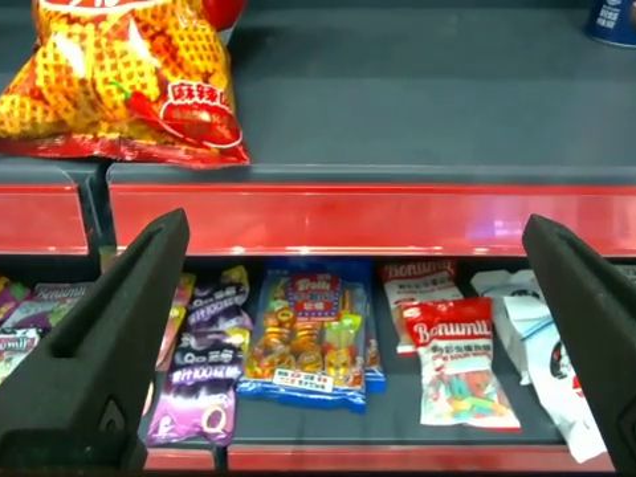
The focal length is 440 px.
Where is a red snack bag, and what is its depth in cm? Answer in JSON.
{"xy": [119, 92], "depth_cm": 21.3}
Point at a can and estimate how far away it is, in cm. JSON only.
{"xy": [628, 24], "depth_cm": 35.0}
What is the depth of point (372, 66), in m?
0.33
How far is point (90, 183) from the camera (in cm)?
23.7
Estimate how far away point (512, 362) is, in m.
0.57
